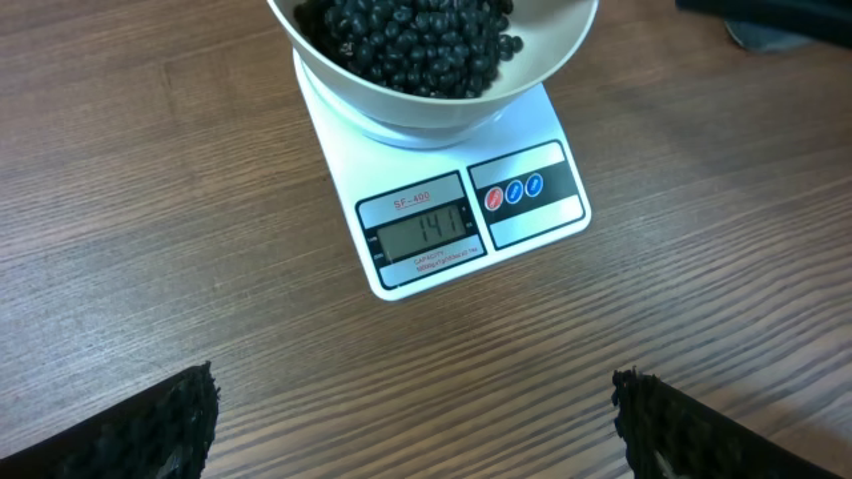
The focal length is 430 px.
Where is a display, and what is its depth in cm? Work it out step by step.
Position in the image: (430, 228)
Edge pixels: (382, 245), (459, 219)
Size in the image = √((459 - 382)² + (245 - 219)²) = 81 px
Real size ≈ 5.0 cm
Depth = focal length · real size / size in the image = 430 · 5.0 / 81 = 26.5 cm
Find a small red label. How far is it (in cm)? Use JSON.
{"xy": [495, 193], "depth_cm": 27.2}
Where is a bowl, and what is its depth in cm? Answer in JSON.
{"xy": [551, 21], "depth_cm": 24.2}
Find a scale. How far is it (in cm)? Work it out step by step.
Position in the image: (462, 197)
Edge pixels: (333, 179), (550, 103)
Size in the image = √((550 - 333)² + (179 - 103)²) = 230 px
Real size ≈ 15.1 cm
Depth = focal length · real size / size in the image = 430 · 15.1 / 230 = 28.2 cm
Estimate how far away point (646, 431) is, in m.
0.088
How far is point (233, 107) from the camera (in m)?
0.276
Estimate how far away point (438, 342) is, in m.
0.268
